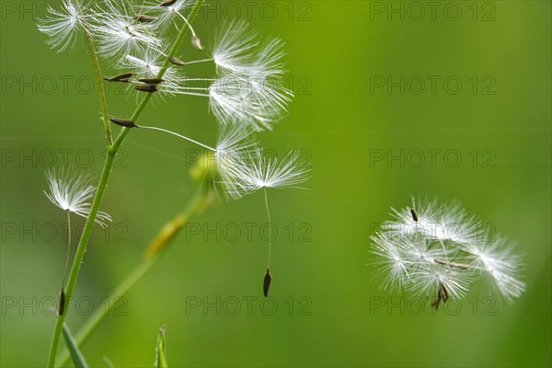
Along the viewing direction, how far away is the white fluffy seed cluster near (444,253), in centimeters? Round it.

About 19 cm from the camera.

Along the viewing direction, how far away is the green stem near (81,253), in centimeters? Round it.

About 16 cm from the camera.

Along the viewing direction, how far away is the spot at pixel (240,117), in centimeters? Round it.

About 17 cm from the camera.

